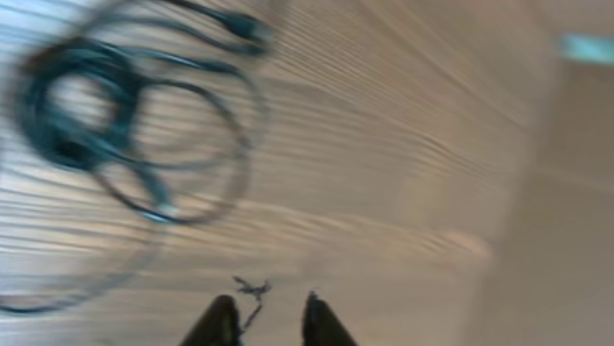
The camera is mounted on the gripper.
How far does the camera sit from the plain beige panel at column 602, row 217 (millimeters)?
780 millimeters

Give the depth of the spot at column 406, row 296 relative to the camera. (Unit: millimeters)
676 millimeters

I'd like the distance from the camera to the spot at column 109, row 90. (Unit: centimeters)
28.9 centimeters

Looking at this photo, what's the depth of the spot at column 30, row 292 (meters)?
0.290 meters

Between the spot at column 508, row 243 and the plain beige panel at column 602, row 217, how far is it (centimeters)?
15.8 centimeters

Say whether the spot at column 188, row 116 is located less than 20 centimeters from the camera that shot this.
Nope

